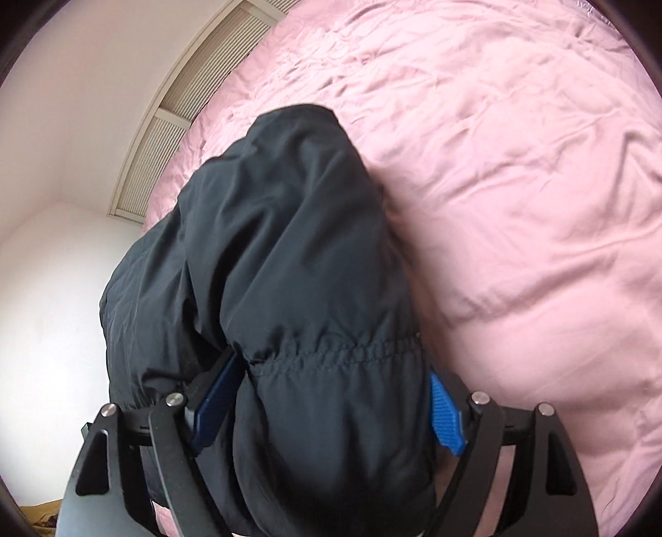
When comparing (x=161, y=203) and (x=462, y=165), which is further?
(x=161, y=203)

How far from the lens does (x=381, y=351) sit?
9.0 centimetres

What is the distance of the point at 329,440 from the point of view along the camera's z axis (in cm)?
7.9

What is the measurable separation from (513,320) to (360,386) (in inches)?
3.62

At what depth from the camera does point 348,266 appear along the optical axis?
9.6 cm

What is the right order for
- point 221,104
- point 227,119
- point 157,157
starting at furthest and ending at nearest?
point 157,157
point 221,104
point 227,119

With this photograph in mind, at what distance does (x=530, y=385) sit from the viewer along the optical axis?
0.304 ft

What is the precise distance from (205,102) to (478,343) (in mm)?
1129

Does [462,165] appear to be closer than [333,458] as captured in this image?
No

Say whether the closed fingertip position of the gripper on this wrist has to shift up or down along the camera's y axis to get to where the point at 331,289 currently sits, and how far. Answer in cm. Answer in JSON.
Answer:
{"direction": "up", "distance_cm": 3.3}

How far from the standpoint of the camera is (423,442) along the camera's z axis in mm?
80

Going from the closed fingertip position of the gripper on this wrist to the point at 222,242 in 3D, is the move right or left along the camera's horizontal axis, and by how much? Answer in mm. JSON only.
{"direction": "left", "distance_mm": 49}

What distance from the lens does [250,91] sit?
45.7 centimetres

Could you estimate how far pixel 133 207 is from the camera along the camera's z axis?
1.21m

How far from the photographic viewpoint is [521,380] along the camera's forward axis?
97 mm

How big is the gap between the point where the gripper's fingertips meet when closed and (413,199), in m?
0.11

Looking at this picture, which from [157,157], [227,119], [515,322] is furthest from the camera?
[157,157]

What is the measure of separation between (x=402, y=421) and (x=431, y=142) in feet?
0.61

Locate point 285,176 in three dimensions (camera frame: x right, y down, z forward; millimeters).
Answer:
(-20, -49, 114)

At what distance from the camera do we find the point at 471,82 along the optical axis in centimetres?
14.2

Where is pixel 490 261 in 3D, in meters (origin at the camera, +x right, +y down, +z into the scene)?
(0.092, -0.010, 0.121)

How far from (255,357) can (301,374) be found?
0.02m

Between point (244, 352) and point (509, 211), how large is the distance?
0.539ft

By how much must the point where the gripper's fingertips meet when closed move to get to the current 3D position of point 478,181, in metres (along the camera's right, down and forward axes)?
(0.099, -0.101, 0.009)

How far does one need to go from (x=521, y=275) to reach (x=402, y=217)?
0.283ft

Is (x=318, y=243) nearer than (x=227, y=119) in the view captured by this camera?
Yes

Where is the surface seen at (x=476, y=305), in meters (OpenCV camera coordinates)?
(0.082, 0.015, 0.123)
